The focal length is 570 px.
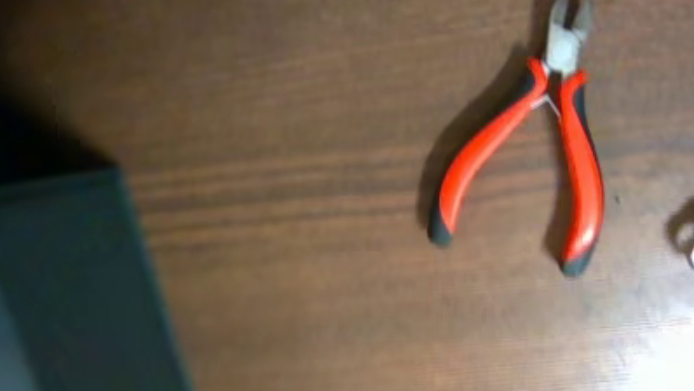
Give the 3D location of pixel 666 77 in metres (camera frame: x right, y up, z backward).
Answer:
(0.127, 0.047, -0.214)

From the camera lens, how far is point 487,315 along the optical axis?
9.70 inches

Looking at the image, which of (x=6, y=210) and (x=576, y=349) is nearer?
(x=6, y=210)

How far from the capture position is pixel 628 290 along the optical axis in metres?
0.23

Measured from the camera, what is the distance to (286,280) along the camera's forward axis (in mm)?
262

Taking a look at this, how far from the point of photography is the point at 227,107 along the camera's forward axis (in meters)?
0.25

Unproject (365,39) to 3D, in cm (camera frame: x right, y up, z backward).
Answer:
(0.8, 6.4, -23.6)

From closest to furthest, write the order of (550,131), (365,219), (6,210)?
1. (6,210)
2. (550,131)
3. (365,219)

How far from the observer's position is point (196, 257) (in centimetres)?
26.9

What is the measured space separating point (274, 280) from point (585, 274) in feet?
0.46

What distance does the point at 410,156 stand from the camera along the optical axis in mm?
241

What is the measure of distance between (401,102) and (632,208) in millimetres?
106

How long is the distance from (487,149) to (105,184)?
0.16 meters

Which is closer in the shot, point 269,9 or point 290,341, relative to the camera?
point 269,9

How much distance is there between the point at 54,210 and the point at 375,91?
0.433ft

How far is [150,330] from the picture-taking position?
261 millimetres

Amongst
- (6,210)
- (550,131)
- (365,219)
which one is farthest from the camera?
(365,219)

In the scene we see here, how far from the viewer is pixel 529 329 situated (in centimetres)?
24.4

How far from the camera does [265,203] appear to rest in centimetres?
25.7

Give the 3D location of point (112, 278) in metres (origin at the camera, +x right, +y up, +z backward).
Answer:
(-0.097, -0.035, -0.246)

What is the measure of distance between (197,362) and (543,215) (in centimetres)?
17.7

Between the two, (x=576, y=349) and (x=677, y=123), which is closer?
(x=677, y=123)

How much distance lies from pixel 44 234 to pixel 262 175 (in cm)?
8.5
